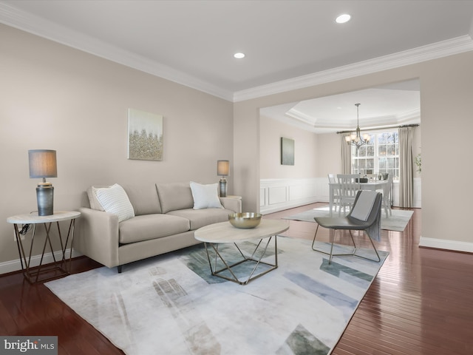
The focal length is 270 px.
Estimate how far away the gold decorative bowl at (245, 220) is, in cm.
269.1
